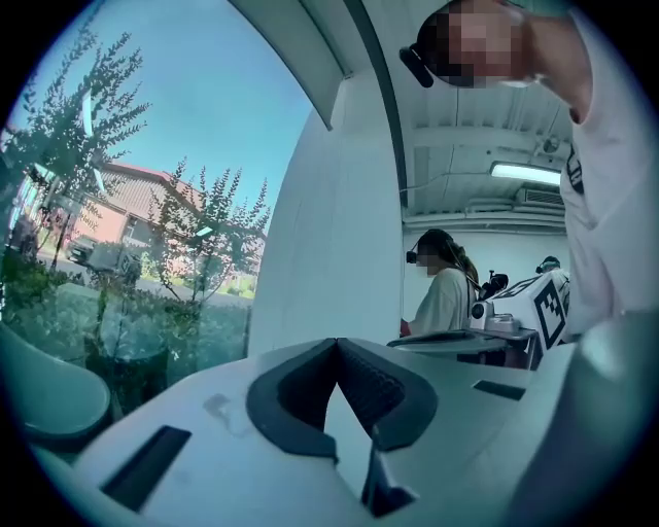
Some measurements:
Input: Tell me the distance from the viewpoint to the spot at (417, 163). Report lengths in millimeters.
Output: Close to 1621 mm.
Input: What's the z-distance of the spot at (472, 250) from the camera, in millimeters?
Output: Roughly 2103 mm.
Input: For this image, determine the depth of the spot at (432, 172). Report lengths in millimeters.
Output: Around 1689 mm.
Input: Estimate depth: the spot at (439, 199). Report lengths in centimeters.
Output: The camera is 213.5 cm from the spot at (439, 199).
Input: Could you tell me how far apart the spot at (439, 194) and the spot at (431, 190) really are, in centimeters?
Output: roughly 15.0 cm
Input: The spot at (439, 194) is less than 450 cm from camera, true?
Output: Yes.
